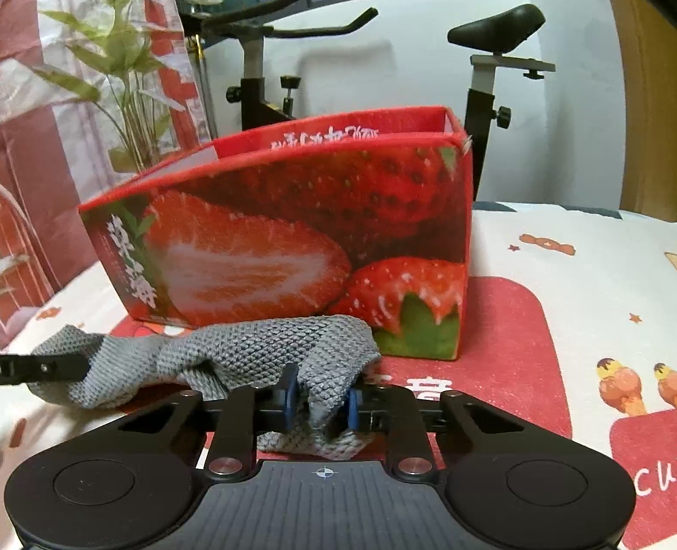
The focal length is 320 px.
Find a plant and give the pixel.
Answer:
[129, 81]

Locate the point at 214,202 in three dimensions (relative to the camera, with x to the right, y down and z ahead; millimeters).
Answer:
(-67, -40, 164)

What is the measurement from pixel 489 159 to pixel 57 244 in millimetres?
1130

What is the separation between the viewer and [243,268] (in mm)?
184

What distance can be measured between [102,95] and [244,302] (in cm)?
56.7

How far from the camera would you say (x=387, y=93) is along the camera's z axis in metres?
0.891

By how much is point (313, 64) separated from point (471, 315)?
1.026m

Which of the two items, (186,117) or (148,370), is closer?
(148,370)

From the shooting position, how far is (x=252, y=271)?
0.603 feet

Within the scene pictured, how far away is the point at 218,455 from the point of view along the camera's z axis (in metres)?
0.060

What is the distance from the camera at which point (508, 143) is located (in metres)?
0.857

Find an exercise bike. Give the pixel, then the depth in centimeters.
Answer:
[259, 98], 74.7 centimeters

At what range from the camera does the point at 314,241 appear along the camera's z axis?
15.9cm

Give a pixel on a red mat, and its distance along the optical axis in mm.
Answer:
(509, 340), 182 mm

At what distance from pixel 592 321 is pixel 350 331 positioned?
0.178 meters

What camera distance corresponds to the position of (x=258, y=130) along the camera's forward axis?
36.1cm

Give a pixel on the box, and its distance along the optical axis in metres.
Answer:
(293, 236), 0.161 metres

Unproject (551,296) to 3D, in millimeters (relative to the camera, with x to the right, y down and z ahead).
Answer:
(163, 14, 207)

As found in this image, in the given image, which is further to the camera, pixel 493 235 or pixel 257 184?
pixel 493 235

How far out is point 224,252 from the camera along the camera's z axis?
18.1 centimetres

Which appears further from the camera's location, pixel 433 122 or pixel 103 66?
pixel 103 66
